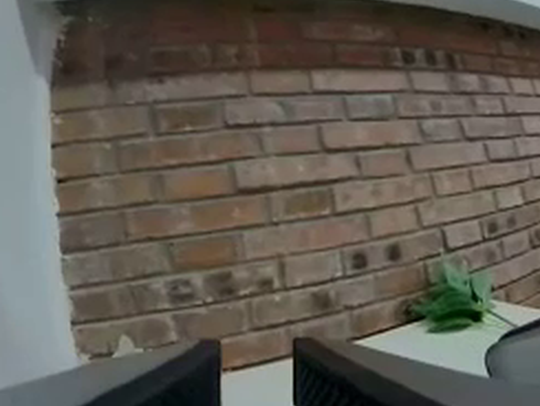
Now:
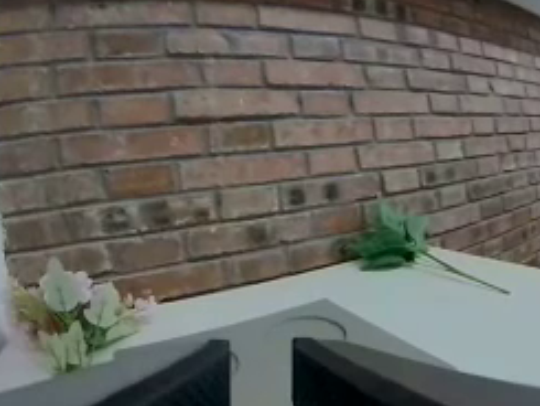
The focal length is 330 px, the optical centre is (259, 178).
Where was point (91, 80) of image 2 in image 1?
[153, 155]
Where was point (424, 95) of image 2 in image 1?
[480, 144]
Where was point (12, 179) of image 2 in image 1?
[78, 253]
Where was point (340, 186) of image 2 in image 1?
[402, 246]
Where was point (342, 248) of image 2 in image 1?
[407, 309]
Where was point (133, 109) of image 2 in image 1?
[195, 182]
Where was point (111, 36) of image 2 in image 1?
[170, 110]
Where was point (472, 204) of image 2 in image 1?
[536, 250]
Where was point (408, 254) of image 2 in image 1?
[476, 315]
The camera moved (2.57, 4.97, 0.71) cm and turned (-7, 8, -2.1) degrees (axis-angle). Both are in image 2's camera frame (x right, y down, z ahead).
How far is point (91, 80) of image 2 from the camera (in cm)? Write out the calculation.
In image 1: (153, 155)
Lens distortion: too large to triangulate
Depth by eye ≈ 49.6 cm
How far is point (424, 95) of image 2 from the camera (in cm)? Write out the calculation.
In image 1: (480, 144)
Lens distortion: too large to triangulate
Depth by eye ≈ 75.9 cm
